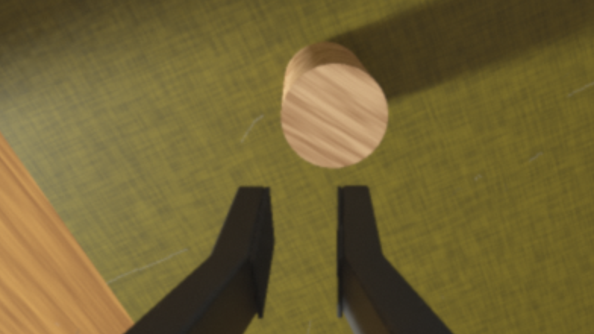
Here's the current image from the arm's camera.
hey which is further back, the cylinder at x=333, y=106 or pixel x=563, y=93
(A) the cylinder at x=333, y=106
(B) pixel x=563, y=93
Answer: (B) pixel x=563, y=93
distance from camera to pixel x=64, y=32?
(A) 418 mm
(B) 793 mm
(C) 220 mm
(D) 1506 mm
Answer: (C) 220 mm
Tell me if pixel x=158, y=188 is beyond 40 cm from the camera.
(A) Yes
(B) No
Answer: (B) No
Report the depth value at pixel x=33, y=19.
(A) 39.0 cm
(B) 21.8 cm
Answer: (B) 21.8 cm
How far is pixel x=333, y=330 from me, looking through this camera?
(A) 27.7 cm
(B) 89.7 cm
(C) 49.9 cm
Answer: (A) 27.7 cm
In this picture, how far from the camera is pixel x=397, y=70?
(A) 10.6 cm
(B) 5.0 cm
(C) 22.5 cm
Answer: (C) 22.5 cm
